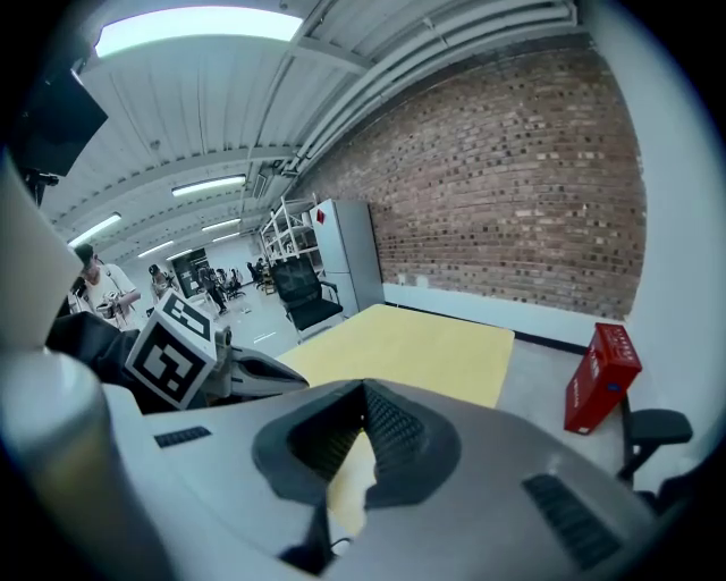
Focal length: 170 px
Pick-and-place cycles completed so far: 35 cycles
When you look at this photo, can you tell me which of the two, the table at pixel [408, 353] or the surface at [229, 261], is positioned farther away from the camera that took it?
the surface at [229, 261]

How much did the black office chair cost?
I can't tell the chair's price from the photo.

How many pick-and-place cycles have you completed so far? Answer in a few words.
35 cycles

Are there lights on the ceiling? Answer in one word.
Yes

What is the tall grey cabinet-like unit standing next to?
It is standing next to the brick wall.

